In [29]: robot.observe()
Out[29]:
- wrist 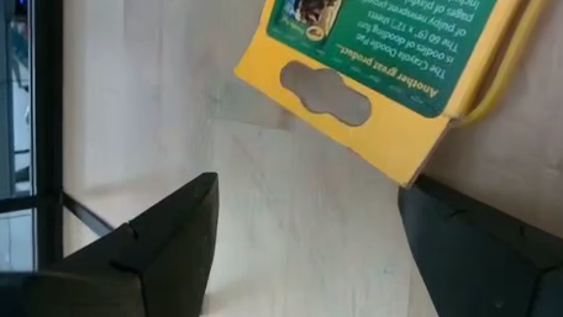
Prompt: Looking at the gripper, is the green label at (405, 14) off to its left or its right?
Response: right

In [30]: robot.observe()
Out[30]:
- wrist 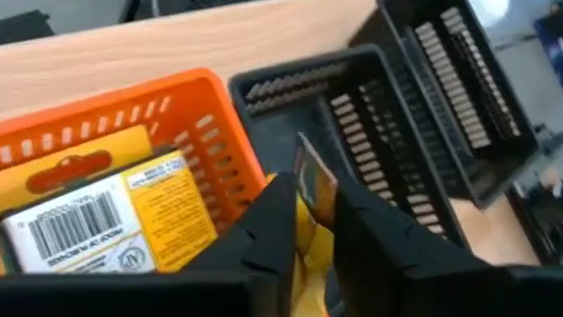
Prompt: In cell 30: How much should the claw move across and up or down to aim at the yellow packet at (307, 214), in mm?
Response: left 1 / down 3

